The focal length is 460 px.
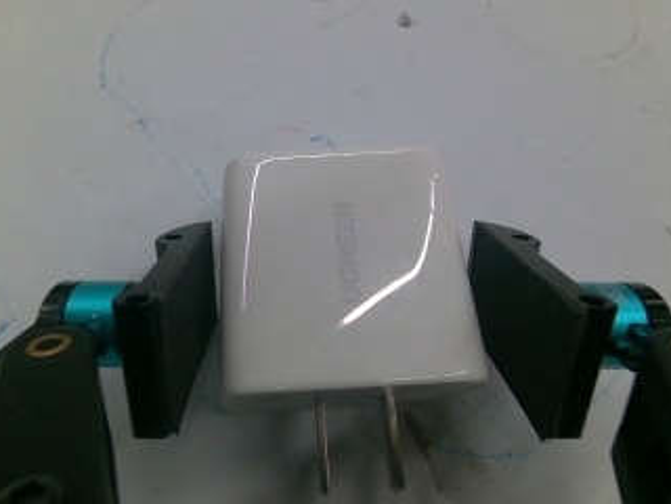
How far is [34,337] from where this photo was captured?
0.062 m

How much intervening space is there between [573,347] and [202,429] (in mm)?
72

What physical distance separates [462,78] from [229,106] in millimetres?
73

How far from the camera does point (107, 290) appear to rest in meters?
0.074

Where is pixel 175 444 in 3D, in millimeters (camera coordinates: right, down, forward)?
(-34, 40, 93)

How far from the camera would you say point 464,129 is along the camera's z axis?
13.6 centimetres

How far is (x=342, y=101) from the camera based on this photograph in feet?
0.451

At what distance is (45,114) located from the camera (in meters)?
0.127

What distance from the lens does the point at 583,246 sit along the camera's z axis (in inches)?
4.78

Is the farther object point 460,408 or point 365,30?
point 365,30

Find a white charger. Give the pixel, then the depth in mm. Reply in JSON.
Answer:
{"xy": [344, 280], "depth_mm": 77}

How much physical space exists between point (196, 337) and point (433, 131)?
91 millimetres

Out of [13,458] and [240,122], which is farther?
[240,122]

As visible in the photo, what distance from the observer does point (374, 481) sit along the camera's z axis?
3.67 inches

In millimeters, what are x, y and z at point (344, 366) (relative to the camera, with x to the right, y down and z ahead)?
(1, 18, 72)

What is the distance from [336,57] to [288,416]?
4.29 inches

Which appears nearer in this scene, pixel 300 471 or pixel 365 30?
pixel 300 471

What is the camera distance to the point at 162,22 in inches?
5.79
